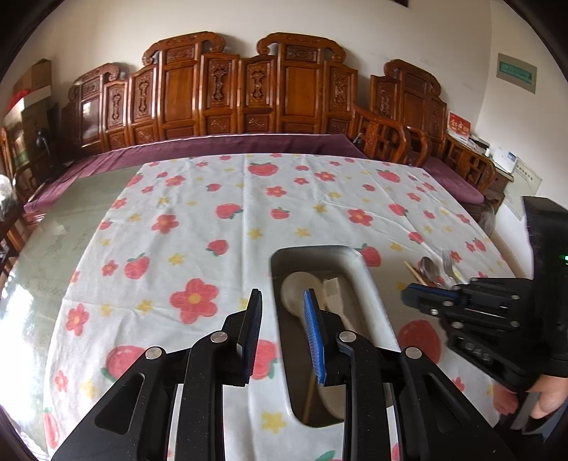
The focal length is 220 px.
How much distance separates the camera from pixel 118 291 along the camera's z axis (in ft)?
0.845

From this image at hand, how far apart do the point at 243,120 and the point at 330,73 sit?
1.943 feet

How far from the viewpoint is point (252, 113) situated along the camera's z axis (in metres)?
1.074

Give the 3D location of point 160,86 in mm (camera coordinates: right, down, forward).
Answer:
(-725, -912, 885)

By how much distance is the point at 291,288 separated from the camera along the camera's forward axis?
0.264 meters

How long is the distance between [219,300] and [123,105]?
1.438 metres

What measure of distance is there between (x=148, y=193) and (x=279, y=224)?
334 mm

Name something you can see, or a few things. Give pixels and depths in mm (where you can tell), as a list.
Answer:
- thin chopstick (310, 394): 193 mm
- cream plastic spoon (302, 287)
- white fork (335, 304): 266 mm
- metal tray (369, 280): 249 mm
- metal fork (449, 264): 342 mm
- flowered tablecloth (213, 220): 387 mm

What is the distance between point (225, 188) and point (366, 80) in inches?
49.65

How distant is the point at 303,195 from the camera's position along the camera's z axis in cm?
46.7

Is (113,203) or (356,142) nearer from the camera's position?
(113,203)

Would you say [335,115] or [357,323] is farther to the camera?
[335,115]

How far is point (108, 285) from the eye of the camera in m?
0.260

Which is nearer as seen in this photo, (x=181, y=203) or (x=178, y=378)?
(x=178, y=378)

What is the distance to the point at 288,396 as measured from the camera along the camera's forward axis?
5.96 inches

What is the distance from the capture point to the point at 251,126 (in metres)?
1.119

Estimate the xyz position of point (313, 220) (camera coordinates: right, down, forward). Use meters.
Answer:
(0.056, -0.039, 0.407)

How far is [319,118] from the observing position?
3.703ft
